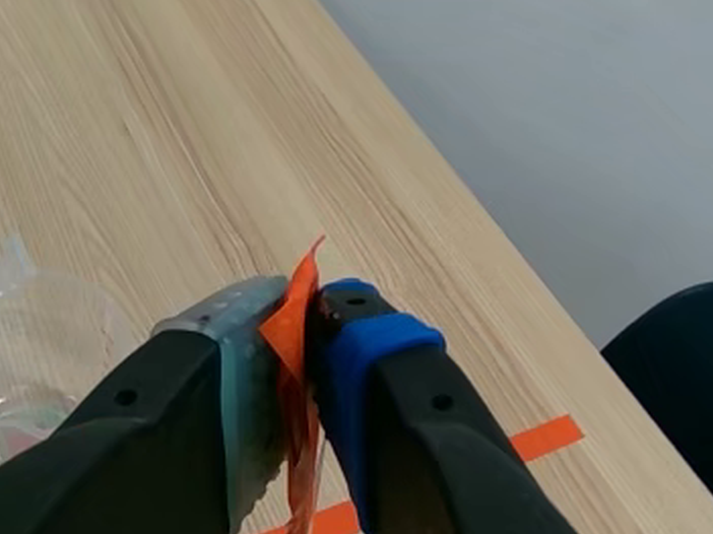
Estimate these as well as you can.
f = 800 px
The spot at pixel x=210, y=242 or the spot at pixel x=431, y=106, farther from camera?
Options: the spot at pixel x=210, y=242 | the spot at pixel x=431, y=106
the spot at pixel x=431, y=106
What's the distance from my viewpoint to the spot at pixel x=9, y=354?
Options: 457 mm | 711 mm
457 mm
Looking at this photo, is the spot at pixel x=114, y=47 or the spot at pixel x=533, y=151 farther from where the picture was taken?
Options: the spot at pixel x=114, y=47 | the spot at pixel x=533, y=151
the spot at pixel x=533, y=151
